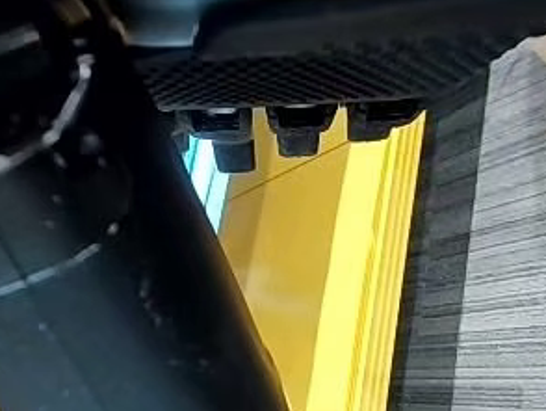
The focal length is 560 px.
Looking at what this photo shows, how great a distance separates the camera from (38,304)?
0.06 metres

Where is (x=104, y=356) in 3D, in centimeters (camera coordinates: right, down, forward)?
(-2.0, 1.7, 6.3)

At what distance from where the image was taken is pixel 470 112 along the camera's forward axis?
100.8 centimetres

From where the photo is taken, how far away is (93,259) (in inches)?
2.33

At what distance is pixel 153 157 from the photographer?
6.2cm

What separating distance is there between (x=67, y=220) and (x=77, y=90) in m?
0.01

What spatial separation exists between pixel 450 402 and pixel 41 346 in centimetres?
82.5

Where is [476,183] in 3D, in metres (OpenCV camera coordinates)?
(0.321, -0.031, 0.929)

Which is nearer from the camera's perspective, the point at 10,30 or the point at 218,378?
the point at 10,30

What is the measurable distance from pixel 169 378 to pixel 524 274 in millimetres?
808

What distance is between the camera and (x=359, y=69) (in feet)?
0.24

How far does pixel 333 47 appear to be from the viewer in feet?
0.22

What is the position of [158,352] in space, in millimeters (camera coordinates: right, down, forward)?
(-14, 18, 65)

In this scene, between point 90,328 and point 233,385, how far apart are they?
0.02 meters

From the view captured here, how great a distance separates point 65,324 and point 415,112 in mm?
74

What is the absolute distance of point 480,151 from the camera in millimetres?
950

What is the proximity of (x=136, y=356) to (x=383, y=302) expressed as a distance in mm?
638

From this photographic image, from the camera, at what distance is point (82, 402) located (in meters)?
0.06

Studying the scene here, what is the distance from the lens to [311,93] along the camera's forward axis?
0.08 meters
